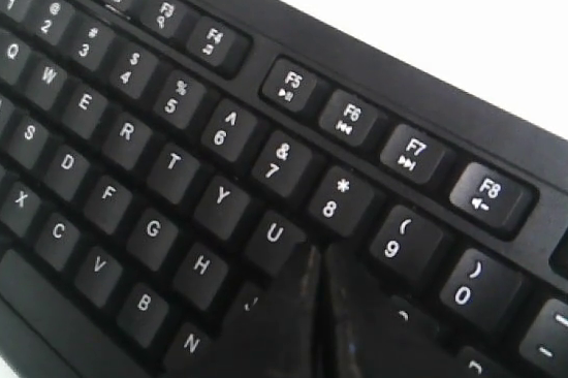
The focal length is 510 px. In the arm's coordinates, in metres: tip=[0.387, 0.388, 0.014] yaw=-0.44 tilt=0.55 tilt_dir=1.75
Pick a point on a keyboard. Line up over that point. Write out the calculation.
Keyboard: pixel (186, 131)
Where the gripper would land: (330, 302)
Offset right in the image ≈ -0.044 m
Offset up in the image ≈ 0.044 m
Image right, in the arm's axes = (cos(yaw), sin(yaw)) = (cos(-0.44), sin(-0.44)) = (0.905, -0.426)
Image up, in the arm's axes = (-sin(yaw), cos(yaw)) = (0.426, 0.905)
Move = offset right × image right + offset up × image up = -0.044 × (0.905, -0.426) + 0.044 × (0.426, 0.905) = (-0.021, 0.059) m
Target = tip + move = (0.387, 0.388) + (-0.021, 0.059) = (0.366, 0.447) m
Length of the move = √((-0.021)² + 0.059²) = 0.063 m
Already lined up (within 0.02 m)? 0.063 ≥ 0.02, so no
